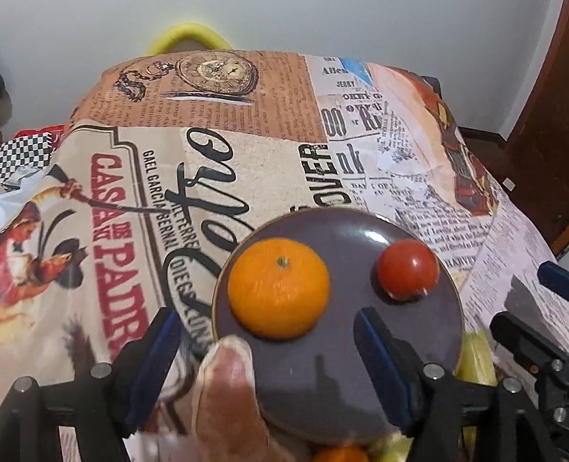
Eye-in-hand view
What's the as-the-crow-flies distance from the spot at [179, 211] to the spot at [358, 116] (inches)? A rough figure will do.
~12 in

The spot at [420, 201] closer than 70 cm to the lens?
yes

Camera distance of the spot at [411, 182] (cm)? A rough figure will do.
~36 cm

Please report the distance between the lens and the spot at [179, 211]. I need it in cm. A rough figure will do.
~28 cm

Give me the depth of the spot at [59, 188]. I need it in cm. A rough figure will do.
~22 cm

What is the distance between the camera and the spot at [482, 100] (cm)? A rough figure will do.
~145 cm

